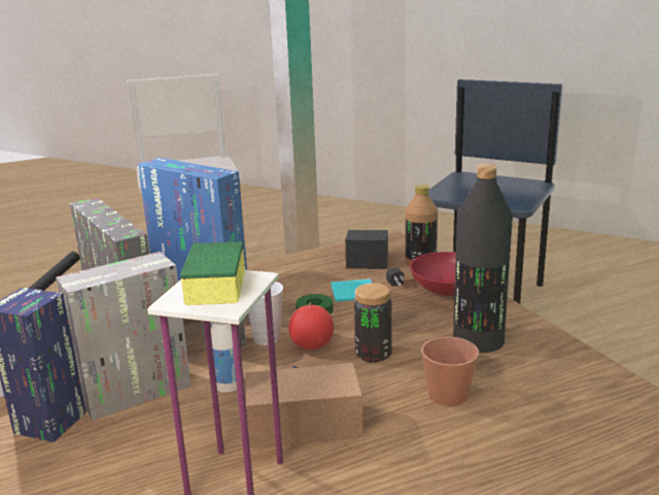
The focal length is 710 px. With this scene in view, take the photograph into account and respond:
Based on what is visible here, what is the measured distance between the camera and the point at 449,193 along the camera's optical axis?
276.8 cm

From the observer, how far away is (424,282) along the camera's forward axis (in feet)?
4.480

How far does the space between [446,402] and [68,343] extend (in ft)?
1.821

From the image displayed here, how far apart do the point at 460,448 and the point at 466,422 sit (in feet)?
0.197

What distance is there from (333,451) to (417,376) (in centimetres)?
22.4

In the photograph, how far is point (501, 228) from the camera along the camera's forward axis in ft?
3.645

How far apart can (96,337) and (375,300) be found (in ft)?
1.392

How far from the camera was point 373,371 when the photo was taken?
3.764 feet

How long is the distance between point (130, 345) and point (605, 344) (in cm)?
199.5

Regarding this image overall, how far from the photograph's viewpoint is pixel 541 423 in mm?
1005

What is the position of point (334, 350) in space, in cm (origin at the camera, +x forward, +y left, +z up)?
(121.6, -0.8, -17.6)

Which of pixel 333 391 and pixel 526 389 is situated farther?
pixel 526 389

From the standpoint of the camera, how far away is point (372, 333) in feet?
3.762

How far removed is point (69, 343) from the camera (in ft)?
3.331

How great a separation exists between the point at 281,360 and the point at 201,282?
454mm

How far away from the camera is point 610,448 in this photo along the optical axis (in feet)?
3.115

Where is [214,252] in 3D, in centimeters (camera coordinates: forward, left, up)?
(81.9, 13.3, -0.5)

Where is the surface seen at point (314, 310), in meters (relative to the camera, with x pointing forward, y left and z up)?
(1.199, 0.025, -0.107)

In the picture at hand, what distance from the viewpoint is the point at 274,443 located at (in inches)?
38.46
